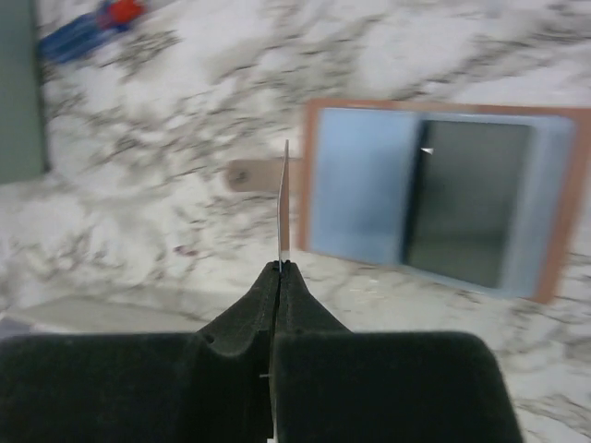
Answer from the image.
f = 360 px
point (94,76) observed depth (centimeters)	32
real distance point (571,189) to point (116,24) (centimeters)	33
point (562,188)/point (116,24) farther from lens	point (116,24)
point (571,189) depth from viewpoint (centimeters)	19
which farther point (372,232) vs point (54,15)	point (54,15)
